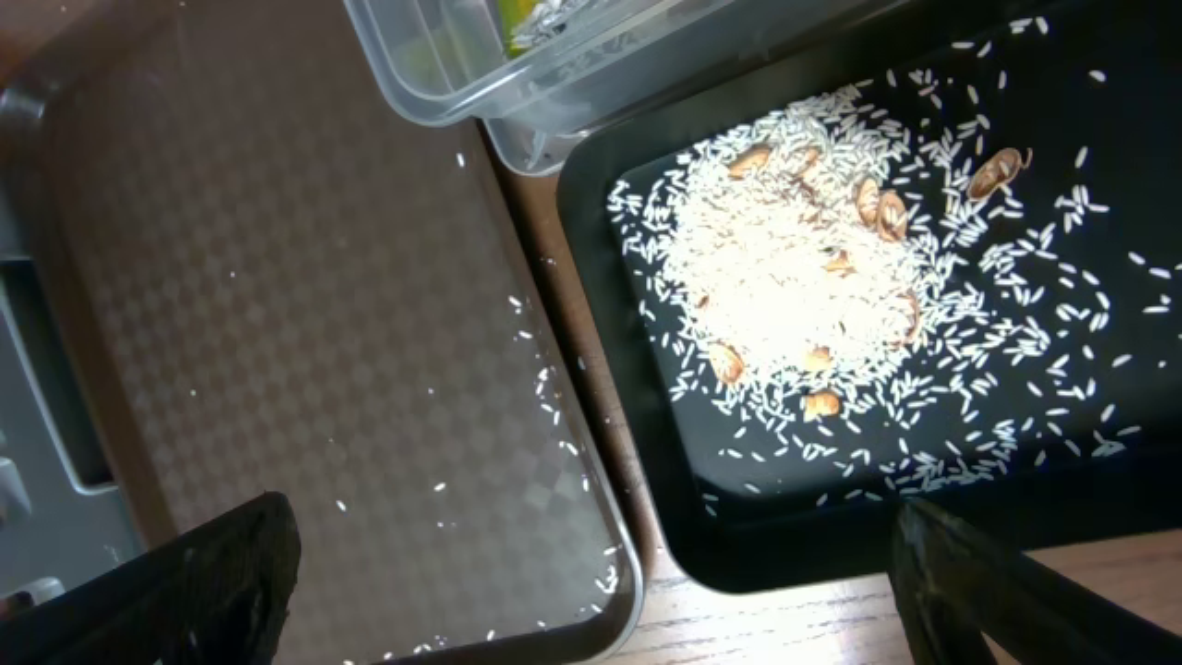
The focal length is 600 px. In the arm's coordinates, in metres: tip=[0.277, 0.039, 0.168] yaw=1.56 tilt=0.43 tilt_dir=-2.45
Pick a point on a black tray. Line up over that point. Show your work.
Black tray: at (778, 542)
Where the gripper would land: (703, 371)
Gap right in the image: about 0.035 m
Gap up in the image: about -0.072 m
Image right, in the arm's axes = (cos(yaw), sin(yaw)) = (cos(1.56), sin(1.56)) = (0.011, 1.000)
Image up, in the arm's axes = (-sin(yaw), cos(yaw)) = (-1.000, 0.011)
Move = gap right * image right + gap up * image up = 0.035 * (0.011, 1.000) + (-0.072) * (-1.000, 0.011) = (0.072, 0.034) m
New position = tip + move = (0.277, 0.039) + (0.072, 0.034) = (0.349, 0.073) m
Distance to move = sqrt(0.072^2 + 0.034^2) = 0.080 m
Lined up to begin with (within 0.02 m)? 0.080 >= 0.02, so no
